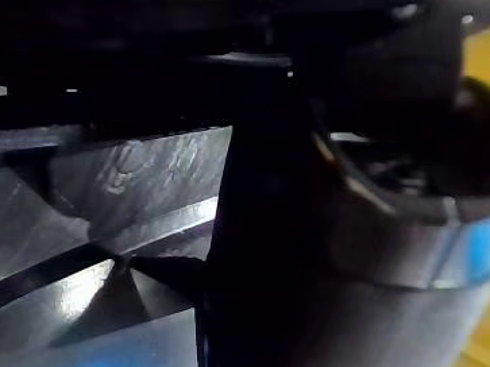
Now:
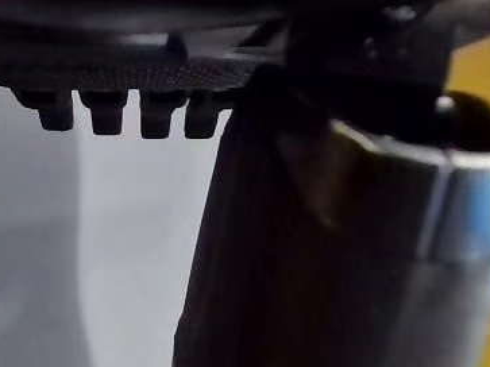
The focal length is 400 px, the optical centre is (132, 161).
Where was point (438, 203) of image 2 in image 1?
on the gripper
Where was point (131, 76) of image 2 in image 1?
on the gripper
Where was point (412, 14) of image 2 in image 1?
on the gripper
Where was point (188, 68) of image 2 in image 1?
on the gripper
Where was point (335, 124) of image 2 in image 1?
on the gripper
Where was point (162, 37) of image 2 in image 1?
on the gripper
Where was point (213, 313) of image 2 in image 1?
on the gripper
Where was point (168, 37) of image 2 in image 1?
on the gripper
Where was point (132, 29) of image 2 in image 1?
on the gripper
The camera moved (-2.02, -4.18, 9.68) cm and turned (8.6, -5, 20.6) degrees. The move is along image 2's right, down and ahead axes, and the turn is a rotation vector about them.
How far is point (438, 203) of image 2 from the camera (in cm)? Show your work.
Match in image 1: it moves with the camera, so can't triangulate
Depth by eye: about 4.4 cm
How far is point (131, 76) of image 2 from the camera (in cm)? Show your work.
Match in image 1: it moves with the camera, so can't triangulate
Depth by eye: about 7.4 cm
